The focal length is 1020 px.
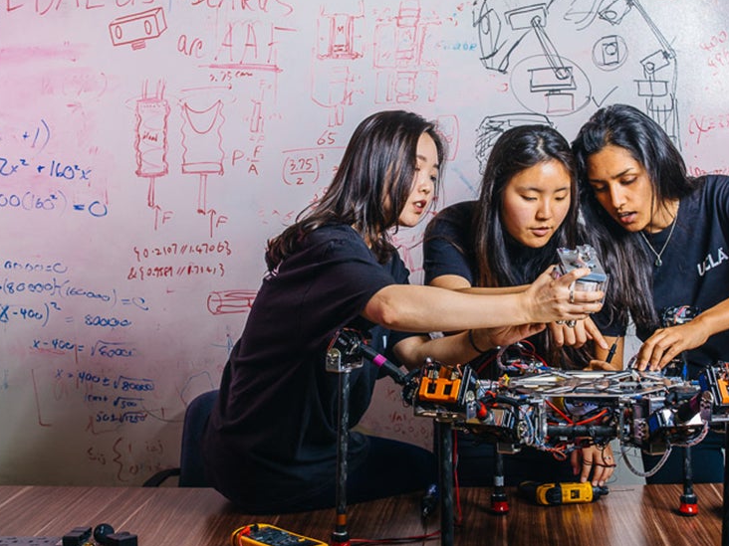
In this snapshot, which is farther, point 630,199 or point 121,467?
point 121,467

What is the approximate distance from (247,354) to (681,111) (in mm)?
1971

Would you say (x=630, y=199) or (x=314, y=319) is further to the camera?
(x=630, y=199)

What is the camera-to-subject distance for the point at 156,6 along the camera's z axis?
3.76 meters

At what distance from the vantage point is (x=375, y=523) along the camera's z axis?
7.01ft

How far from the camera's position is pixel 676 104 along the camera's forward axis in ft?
11.6

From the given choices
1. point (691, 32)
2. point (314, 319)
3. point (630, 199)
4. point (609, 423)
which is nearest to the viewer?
point (609, 423)

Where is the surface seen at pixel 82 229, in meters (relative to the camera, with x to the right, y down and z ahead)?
(-1.03, -0.16, 3.83)

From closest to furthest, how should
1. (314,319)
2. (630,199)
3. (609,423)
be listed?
(609,423) < (314,319) < (630,199)

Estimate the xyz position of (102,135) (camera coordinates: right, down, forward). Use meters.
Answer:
(-0.96, -0.50, 3.81)

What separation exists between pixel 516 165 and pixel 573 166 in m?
0.17

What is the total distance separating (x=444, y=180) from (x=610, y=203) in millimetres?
950

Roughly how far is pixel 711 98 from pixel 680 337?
1.46 metres

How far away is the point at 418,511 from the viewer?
7.27 ft

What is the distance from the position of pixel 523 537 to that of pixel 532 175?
3.32ft

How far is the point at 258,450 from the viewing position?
2277 mm

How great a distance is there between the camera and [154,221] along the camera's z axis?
3.78 meters

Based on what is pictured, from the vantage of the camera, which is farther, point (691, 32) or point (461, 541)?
point (691, 32)

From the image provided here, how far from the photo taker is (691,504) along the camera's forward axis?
2116 mm

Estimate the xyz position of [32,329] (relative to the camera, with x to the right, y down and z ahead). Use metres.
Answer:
(-1.23, 0.21, 3.89)

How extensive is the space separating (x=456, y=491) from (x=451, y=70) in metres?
1.83

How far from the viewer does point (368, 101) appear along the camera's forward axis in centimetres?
366

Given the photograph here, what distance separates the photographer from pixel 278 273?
2327 millimetres
